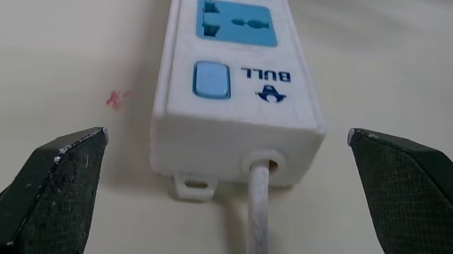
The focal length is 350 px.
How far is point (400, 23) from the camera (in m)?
0.241
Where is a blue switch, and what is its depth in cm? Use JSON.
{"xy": [211, 79], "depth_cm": 11.7}
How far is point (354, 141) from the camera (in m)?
0.096
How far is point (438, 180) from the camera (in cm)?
6.8
